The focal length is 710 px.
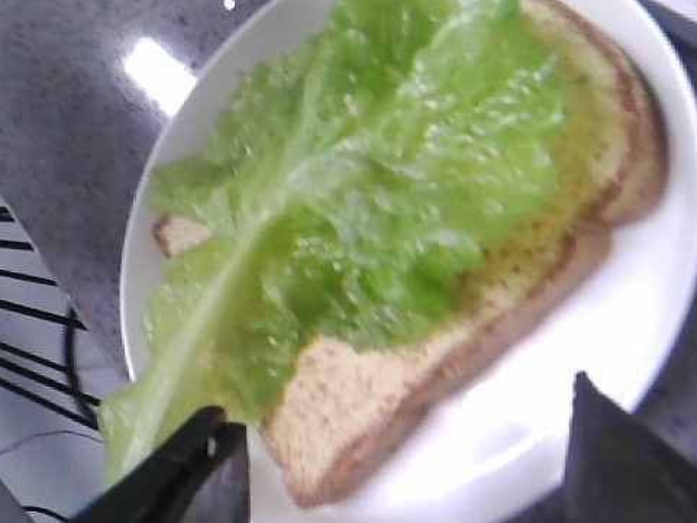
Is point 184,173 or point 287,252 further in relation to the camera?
point 184,173

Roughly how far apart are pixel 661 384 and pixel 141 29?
9.92 inches

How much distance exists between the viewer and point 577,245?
0.565 feet

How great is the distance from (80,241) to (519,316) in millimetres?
195

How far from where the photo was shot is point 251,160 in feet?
0.679

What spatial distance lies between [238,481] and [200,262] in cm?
10.3

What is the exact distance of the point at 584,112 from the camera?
17.5 cm

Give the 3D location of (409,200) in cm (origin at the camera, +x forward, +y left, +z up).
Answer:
(17.2, -1.5, 1.5)

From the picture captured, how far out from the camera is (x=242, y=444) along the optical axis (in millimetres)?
114

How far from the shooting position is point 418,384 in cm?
18.4

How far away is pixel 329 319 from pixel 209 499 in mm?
92

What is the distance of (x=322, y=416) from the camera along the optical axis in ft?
0.630

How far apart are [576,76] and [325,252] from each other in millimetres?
78

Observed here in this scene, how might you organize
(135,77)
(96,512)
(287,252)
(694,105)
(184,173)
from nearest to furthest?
(96,512) → (694,105) → (287,252) → (184,173) → (135,77)

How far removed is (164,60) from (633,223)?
0.204m

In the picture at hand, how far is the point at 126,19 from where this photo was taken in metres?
0.319

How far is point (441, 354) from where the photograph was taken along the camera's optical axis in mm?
181

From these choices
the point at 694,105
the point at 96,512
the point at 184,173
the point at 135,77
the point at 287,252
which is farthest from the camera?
the point at 135,77

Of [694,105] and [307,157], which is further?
[307,157]

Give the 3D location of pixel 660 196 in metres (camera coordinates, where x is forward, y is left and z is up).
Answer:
(0.175, -0.078, 0.016)

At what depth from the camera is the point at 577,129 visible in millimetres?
174

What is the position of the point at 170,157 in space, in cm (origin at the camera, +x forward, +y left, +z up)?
(25.6, 6.3, 3.7)

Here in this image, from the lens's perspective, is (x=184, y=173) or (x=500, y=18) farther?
(x=184, y=173)
